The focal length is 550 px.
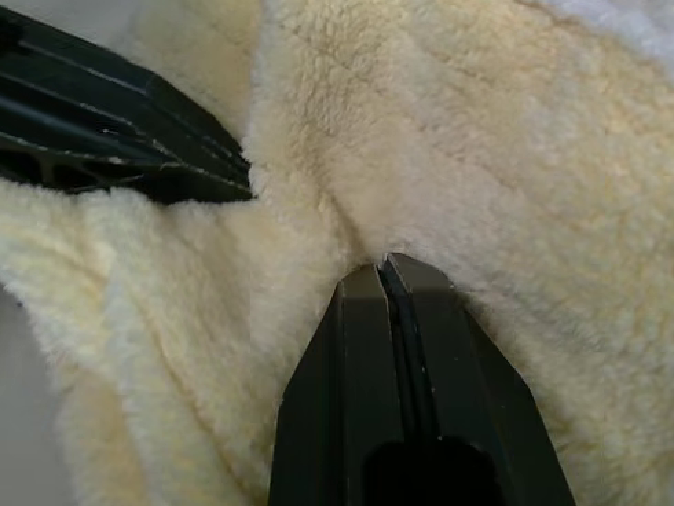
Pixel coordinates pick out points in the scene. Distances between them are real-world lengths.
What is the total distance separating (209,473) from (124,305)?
2.9 cm

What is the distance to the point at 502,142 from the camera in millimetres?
83

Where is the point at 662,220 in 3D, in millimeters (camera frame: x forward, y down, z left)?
(70, -4, -42)

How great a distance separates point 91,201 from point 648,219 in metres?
0.089

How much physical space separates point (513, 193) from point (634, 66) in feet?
0.075

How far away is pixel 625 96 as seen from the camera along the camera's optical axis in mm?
74

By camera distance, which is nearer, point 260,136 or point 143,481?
point 143,481

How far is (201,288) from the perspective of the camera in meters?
0.088

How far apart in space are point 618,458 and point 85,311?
7.8 cm

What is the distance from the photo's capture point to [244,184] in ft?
0.323

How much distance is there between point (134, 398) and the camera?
76 mm

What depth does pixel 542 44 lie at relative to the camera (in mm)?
81

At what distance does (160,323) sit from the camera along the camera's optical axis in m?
0.082

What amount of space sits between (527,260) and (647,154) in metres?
0.021

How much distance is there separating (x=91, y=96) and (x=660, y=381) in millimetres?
99

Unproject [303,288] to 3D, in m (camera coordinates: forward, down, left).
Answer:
(0.090, 0.006, 0.005)

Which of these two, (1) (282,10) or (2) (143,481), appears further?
(1) (282,10)

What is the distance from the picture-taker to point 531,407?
64 millimetres

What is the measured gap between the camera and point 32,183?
98 mm

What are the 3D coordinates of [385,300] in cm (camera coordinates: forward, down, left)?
(7.4, 0.6, -0.7)
